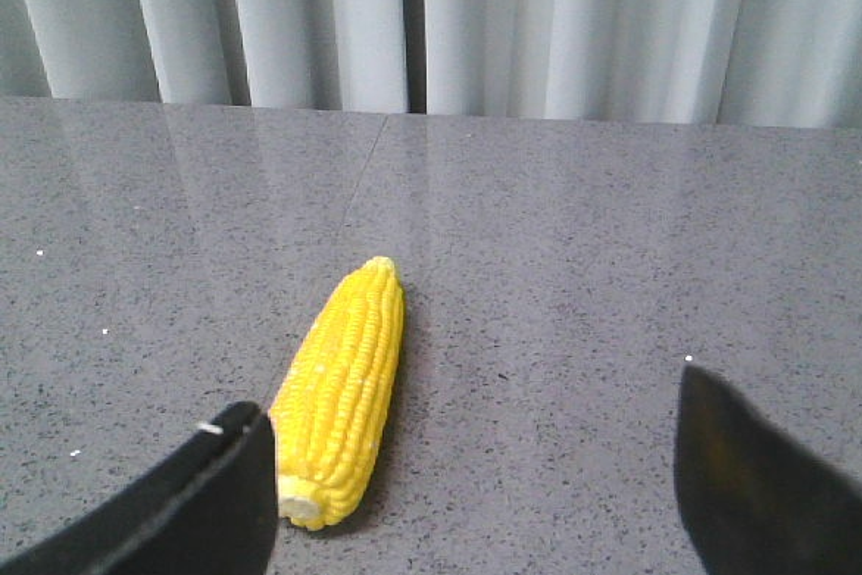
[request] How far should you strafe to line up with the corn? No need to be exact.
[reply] Best guess: 6 centimeters left.
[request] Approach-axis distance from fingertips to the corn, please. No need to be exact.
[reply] Approx. 17 centimeters.
